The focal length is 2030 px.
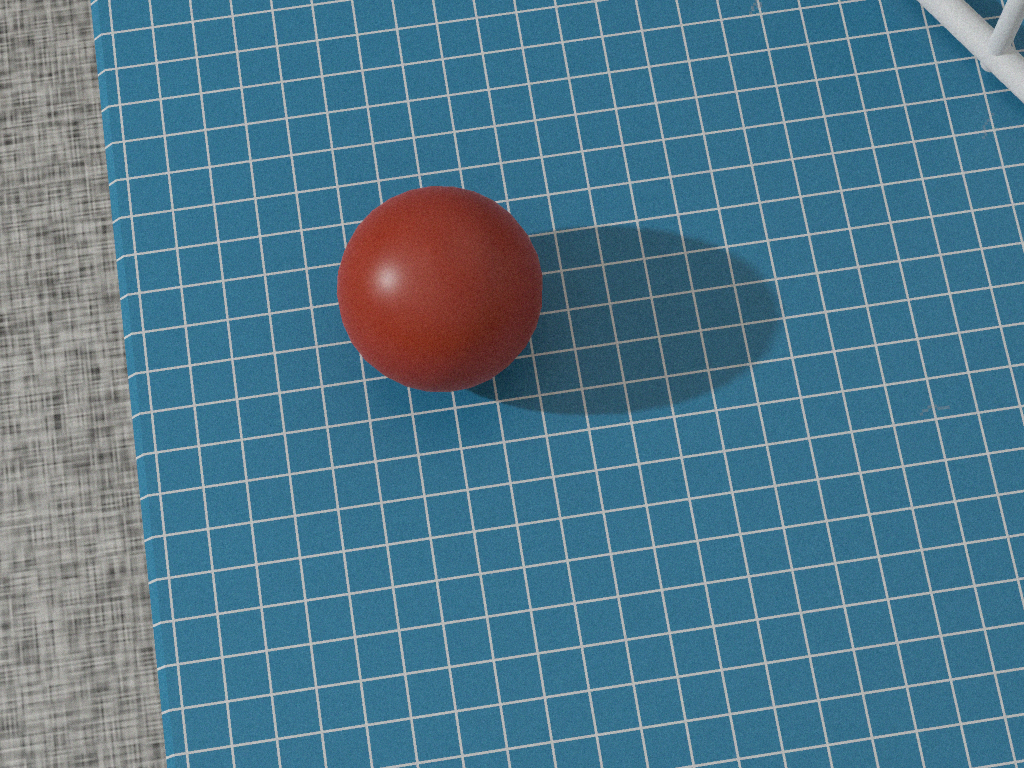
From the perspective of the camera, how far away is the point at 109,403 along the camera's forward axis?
4.389 feet

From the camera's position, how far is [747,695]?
41.7 cm

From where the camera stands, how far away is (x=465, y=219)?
0.406 metres

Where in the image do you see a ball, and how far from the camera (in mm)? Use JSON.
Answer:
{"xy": [440, 288], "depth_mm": 401}

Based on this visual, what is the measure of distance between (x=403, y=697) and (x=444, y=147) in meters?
0.124

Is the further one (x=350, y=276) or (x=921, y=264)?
(x=921, y=264)

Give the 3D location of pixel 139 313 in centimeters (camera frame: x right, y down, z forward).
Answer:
(-8.1, -1.5, 44.4)

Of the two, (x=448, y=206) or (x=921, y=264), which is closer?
(x=448, y=206)

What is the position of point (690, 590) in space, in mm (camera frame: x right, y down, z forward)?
(37, 43, 424)

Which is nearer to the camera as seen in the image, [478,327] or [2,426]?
[478,327]

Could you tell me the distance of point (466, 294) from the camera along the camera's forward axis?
40.2cm

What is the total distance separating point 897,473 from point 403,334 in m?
0.111

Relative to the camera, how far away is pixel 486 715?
41.6 cm

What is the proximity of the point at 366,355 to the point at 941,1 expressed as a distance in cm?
15.6

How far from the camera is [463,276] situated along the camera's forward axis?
40.1 cm

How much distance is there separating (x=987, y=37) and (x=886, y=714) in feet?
0.503

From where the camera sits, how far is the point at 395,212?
0.409m

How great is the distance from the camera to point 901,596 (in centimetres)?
42.3
